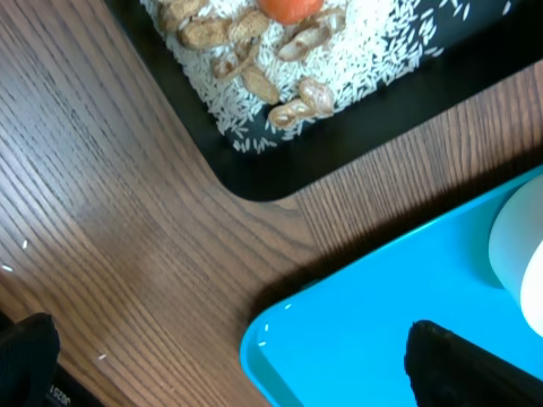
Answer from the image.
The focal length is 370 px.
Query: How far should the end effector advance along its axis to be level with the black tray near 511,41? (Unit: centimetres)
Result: 11.6 centimetres
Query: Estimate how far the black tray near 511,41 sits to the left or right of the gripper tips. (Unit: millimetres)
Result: right: 131 millimetres
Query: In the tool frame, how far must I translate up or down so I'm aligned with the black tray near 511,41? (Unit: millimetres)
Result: up: 66 millimetres
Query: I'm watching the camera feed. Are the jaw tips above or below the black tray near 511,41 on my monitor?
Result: below
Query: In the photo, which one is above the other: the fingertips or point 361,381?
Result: the fingertips
